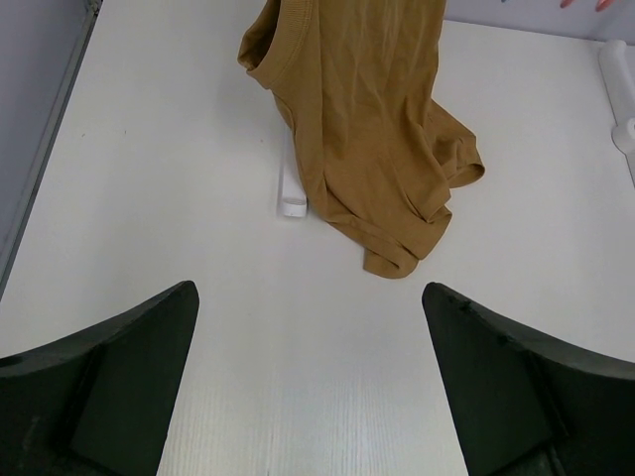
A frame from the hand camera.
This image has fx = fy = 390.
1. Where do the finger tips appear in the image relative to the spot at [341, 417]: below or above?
In the image, the finger tips are above the spot at [341, 417].
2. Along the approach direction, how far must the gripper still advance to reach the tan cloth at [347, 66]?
Estimated 0.298 metres.
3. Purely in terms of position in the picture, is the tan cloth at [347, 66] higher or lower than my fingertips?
The tan cloth at [347, 66] is higher in the picture.
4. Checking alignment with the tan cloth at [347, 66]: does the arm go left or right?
Hmm, right.
